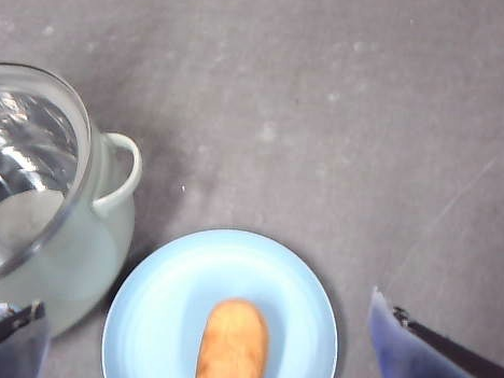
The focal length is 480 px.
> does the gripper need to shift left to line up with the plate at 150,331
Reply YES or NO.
YES
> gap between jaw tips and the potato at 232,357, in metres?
0.25 m
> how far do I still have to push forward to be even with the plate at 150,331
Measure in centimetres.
26 cm
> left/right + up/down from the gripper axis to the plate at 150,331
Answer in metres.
0.06 m to the left, then 0.18 m down
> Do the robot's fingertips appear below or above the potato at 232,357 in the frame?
above
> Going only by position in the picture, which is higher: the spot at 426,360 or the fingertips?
the fingertips
